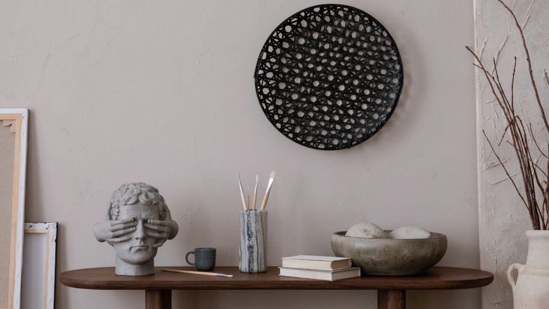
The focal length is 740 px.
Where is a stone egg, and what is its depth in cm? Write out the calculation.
Position in the image: (409, 233)
Edges: (388, 234), (430, 233)
Size in the image = √((430 - 388)² + (234 - 233)²) = 42 px
Real size ≈ 12.6 cm
Distance = focal length × real size / size in the image = 740 × 12.6 / 42 = 222.0 cm
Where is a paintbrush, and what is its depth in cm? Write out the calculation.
Position in the image: (197, 273)
Edges: (162, 270), (232, 276)
Size in the image = √((232 - 162)² + (276 - 270)²) = 70 px
Real size ≈ 20.9 cm
Distance = focal length × real size / size in the image = 740 × 20.9 / 70 = 220.9 cm
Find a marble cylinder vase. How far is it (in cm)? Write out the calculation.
Position in the image: (252, 241)
Edges: (252, 272), (253, 210)
Size in the image = √((253 - 252)² + (272 - 210)²) = 62 px
Real size ≈ 18.7 cm
Distance = focal length × real size / size in the image = 740 × 18.7 / 62 = 223.2 cm
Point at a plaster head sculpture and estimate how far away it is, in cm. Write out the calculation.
Position in the image: (136, 228)
Edges: (131, 275), (139, 182)
Size in the image = √((139 - 131)² + (275 - 182)²) = 93 px
Real size ≈ 27.4 cm
Distance = focal length × real size / size in the image = 740 × 27.4 / 93 = 218.0 cm
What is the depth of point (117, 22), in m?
2.500
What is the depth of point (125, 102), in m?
2.481
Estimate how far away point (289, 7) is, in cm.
250.2
